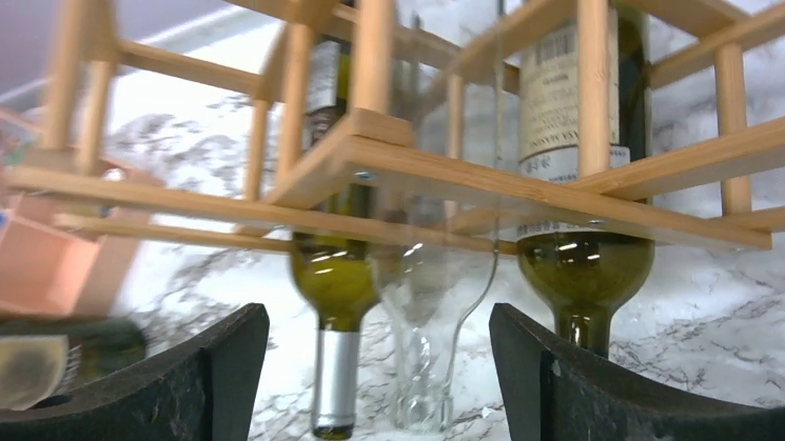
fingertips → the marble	27.5cm
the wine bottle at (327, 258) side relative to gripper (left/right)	left
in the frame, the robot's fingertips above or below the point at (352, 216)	below
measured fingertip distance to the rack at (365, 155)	5.1cm
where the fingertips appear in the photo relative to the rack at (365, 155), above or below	below
